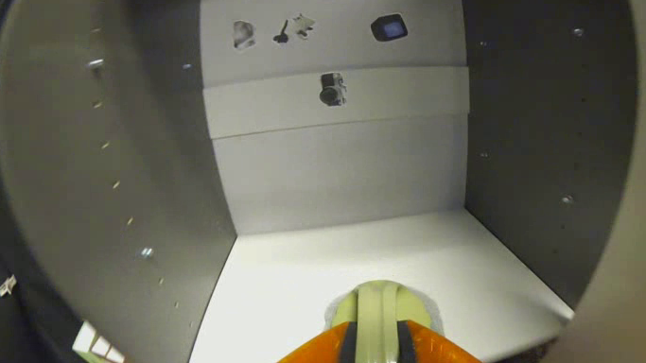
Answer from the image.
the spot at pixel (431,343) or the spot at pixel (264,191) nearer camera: spot at pixel (431,343)
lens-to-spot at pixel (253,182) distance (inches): 16.4
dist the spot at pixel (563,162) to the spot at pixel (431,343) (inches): 8.3
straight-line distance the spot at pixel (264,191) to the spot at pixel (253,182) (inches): 0.8
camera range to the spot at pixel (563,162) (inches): 7.9
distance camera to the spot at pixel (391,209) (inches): 17.3
